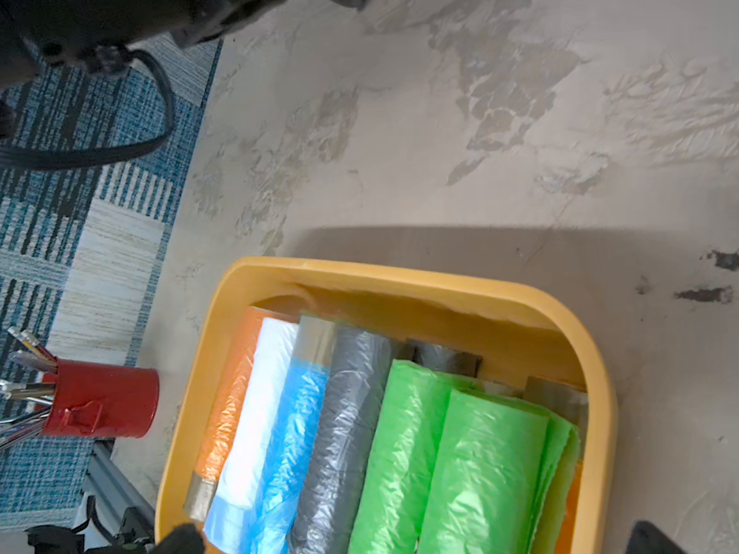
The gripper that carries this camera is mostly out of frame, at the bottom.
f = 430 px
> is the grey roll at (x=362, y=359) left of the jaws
Yes.
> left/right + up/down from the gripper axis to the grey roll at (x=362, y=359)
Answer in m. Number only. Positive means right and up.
[-0.029, -0.044]
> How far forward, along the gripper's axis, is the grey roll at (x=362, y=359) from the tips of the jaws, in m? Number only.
0.138
